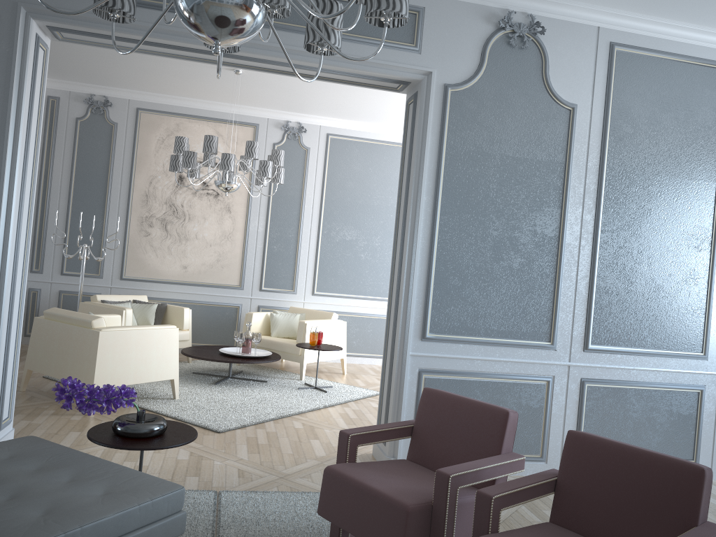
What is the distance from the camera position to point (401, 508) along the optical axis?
2.03 metres

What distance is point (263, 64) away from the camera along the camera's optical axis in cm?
344

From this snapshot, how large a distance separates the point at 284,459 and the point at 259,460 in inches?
5.5

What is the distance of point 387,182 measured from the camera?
23.5ft

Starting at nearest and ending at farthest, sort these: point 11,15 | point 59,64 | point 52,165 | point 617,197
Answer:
point 11,15 → point 617,197 → point 59,64 → point 52,165

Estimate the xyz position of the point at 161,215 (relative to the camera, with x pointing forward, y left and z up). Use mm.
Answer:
(6662, 2115, 451)

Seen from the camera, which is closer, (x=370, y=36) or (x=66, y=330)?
(x=370, y=36)

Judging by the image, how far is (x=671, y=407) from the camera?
12.4ft

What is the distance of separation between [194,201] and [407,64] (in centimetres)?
391

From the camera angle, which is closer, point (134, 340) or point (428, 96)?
point (428, 96)

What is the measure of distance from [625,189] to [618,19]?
1.01 meters

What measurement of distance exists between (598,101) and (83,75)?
4872mm

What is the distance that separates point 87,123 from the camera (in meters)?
6.51

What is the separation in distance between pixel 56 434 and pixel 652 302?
359 cm

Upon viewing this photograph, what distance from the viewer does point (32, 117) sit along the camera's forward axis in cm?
314

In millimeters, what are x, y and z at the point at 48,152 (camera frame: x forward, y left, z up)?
(6431, 3209, 1095)

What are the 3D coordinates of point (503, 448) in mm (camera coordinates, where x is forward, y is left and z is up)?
(2339, -547, -720)

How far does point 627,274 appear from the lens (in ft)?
12.2

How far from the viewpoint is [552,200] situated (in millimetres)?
3612

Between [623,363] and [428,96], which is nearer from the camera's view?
[428,96]

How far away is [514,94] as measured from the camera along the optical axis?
356 centimetres

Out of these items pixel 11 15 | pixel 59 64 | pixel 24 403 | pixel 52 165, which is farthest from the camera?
pixel 52 165

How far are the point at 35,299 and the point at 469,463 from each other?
565 cm
